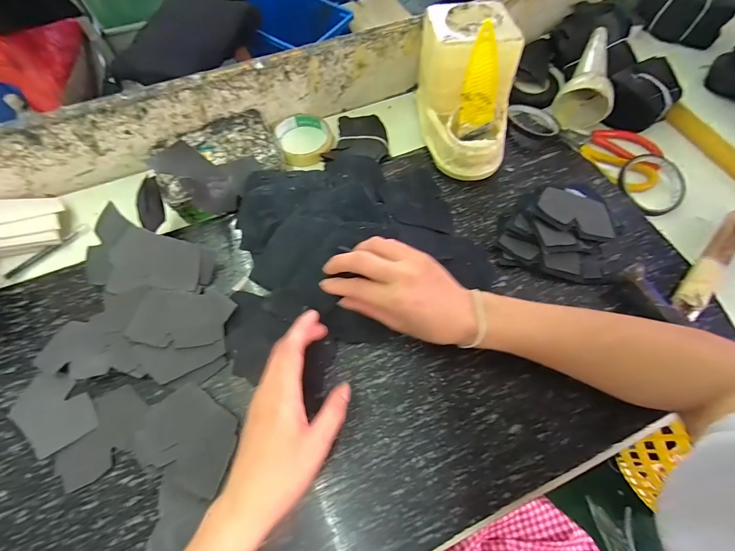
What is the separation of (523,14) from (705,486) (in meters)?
0.590

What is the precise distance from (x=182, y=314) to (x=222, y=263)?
71 mm

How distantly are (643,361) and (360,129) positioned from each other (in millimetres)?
428

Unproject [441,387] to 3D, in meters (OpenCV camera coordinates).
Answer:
(0.072, 0.109, 0.329)

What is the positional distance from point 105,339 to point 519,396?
0.412m

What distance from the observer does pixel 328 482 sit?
0.976 feet

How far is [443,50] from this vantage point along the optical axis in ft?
1.255

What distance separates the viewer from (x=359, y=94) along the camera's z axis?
51.3cm

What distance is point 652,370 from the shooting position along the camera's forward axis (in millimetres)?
281

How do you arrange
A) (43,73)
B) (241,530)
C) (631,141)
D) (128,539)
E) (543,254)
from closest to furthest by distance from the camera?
(241,530) < (128,539) < (543,254) < (631,141) < (43,73)

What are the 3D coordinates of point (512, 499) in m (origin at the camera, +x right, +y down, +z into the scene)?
(0.124, 0.192, 0.289)

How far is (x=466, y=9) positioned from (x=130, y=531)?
64.1 centimetres

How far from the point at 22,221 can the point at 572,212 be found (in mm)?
647

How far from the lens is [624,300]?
1.209 ft

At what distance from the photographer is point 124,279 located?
1.174ft

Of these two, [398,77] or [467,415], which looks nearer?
[467,415]

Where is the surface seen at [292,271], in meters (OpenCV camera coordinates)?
(-0.074, -0.004, 0.331)

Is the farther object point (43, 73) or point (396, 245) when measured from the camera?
point (43, 73)

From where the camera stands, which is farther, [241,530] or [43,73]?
[43,73]

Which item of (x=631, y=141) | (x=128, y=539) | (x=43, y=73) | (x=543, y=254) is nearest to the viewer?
(x=128, y=539)

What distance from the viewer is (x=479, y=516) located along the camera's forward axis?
0.936 feet

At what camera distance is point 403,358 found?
34.1 cm

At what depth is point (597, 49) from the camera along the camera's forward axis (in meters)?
0.473
